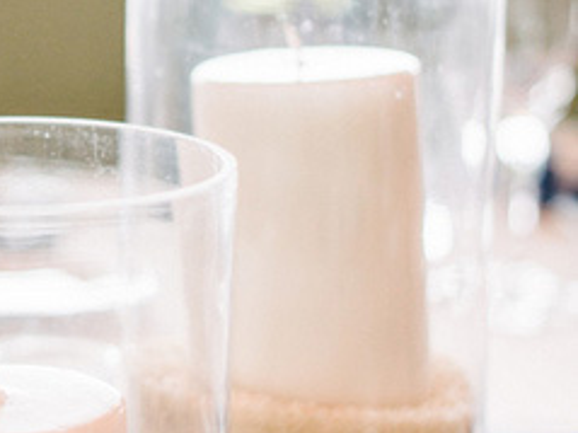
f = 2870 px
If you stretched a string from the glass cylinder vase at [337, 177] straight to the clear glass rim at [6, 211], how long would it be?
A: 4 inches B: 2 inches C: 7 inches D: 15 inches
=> C
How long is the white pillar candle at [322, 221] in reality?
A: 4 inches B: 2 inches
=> A
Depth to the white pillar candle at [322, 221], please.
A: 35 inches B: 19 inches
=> A
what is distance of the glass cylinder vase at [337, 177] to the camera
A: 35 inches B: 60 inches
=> A
